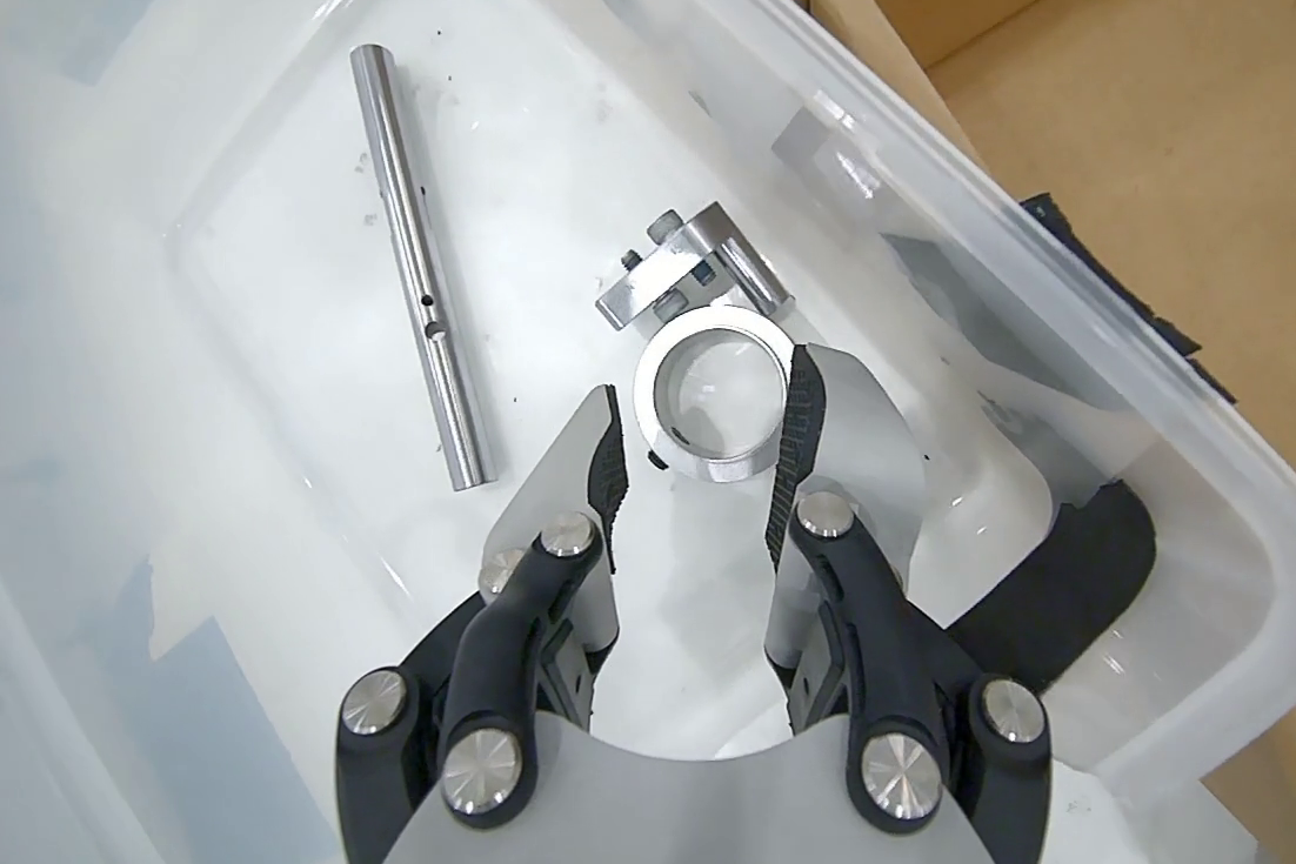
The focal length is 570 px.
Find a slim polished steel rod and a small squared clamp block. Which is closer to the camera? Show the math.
Slim polished steel rod: at (420, 263), depth ≈ 18.6 cm
Small squared clamp block: at (687, 263), depth ≈ 15.8 cm
Comparison: 15.8 < 18.6
Closer to the camera: small squared clamp block
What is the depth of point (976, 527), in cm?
15.2
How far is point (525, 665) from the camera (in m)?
0.070
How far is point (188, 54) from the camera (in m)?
0.215
